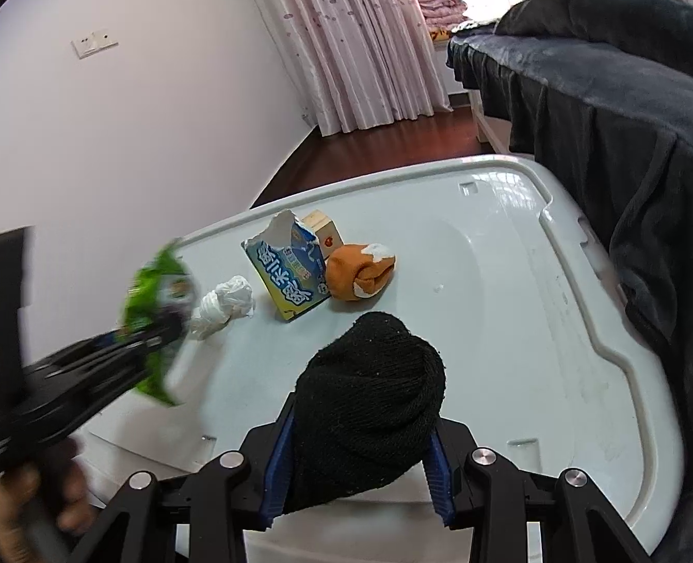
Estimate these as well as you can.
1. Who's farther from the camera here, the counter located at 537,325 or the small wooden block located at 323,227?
The small wooden block.
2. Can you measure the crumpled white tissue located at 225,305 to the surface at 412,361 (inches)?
Approx. 10.1 inches.
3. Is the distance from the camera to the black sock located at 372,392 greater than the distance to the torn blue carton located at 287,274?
No.
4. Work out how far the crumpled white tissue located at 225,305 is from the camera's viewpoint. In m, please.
Approx. 0.303 meters.
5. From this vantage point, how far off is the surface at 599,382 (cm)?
Approx. 14.2 centimeters.
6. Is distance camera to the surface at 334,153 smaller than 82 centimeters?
No.
